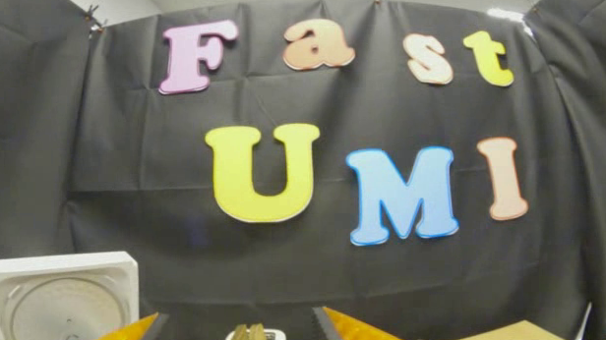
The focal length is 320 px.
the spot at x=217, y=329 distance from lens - 844 millimeters
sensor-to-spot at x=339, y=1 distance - 1160 millimeters
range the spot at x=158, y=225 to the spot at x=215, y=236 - 196 millimeters
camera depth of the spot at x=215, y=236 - 922 millimeters
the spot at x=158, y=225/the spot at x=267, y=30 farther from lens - The spot at x=267, y=30
